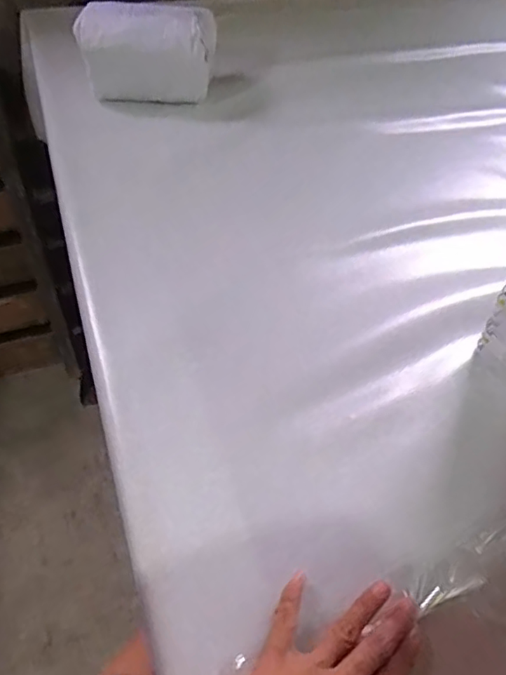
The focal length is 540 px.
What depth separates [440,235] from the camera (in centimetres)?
61.9

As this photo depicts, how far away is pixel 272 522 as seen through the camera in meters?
0.417

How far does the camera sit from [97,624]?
1.087m

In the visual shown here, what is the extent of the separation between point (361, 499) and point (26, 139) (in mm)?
1014

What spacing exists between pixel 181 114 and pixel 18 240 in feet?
2.135

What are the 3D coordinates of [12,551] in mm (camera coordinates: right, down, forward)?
(-490, 435, 1161)

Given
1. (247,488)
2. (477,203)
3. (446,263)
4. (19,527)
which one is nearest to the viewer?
(247,488)

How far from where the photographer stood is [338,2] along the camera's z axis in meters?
0.928

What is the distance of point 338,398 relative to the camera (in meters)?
0.487

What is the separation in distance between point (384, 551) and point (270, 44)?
843 mm

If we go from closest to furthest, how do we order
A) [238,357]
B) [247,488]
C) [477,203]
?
[247,488] → [238,357] → [477,203]

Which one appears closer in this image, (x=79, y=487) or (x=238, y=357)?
(x=238, y=357)

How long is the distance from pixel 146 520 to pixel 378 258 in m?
0.363

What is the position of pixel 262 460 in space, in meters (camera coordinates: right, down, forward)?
(0.008, 0.099, 0.444)

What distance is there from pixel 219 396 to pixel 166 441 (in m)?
0.061

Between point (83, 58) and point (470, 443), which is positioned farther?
point (83, 58)

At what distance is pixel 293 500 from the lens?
0.426 m

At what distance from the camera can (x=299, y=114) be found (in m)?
0.766

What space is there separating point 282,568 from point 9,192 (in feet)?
3.467

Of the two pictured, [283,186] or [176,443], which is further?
[283,186]

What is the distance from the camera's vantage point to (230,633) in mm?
369

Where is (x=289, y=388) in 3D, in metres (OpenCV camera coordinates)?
(0.033, 0.045, 0.492)

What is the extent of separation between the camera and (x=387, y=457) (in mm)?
456
